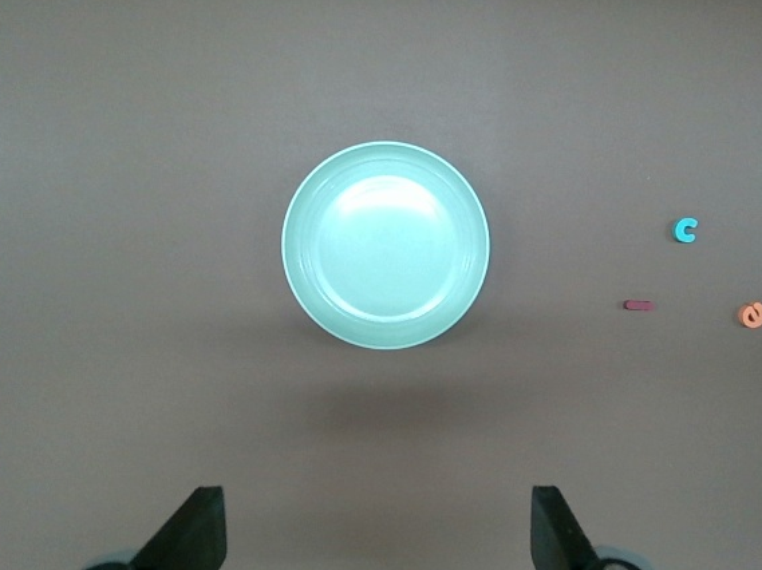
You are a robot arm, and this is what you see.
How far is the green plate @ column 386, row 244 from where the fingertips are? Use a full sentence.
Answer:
The gap from the gripper tips to the green plate is around 0.369 m.
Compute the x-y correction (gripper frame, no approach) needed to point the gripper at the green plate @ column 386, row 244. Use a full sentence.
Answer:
The in-plane displacement from the gripper axis to the green plate @ column 386, row 244 amounts to 0.016 m left and 0.088 m up.
